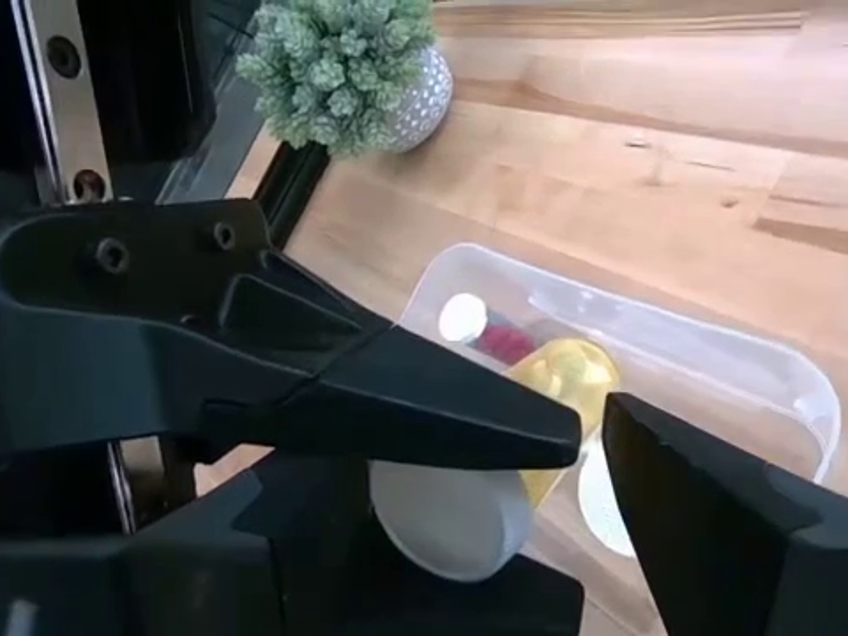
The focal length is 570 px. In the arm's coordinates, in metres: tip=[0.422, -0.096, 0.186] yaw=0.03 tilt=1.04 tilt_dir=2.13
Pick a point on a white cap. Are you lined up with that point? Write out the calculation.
White cap: pixel (454, 513)
Going straight down, the gripper lands at: (500, 414)
Offset right in the picture ≈ -0.001 m
Offset up in the picture ≈ -0.019 m
Picture right, in the arm's axes = (cos(yaw), sin(yaw)) = (cos(0.03), sin(0.03)) = (1.000, 0.030)
Picture up, in the arm's axes = (-sin(yaw), cos(yaw)) = (-0.030, 1.000)
Move = offset right × picture right + offset up × picture up = -0.001 × (1.000, 0.030) + (-0.019) × (-0.030, 1.000) = (0.000, -0.019) m
New position = tip + move = (0.422, -0.096) + (0.000, -0.019) = (0.422, -0.115) m
Distance to move = √(0.000² + (-0.019)²) = 0.019 m
Lined up (within 0.02 m)? 0.019 < 0.02, so yes
